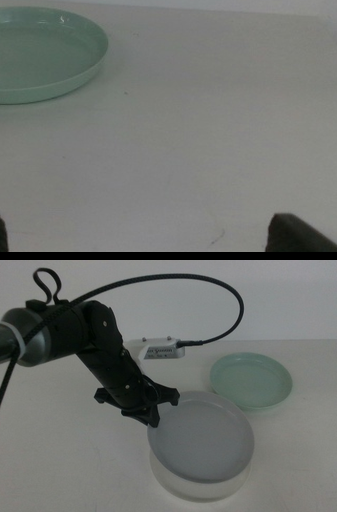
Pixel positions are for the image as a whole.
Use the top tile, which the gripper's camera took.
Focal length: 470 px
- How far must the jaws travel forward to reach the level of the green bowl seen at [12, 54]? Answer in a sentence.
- For the fingertips to be even with the green bowl seen at [12, 54], the arm must advance 37.8 centimetres.
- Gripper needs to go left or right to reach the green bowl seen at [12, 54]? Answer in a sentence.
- Relative to the gripper, the green bowl seen at [12, 54] is on the left.
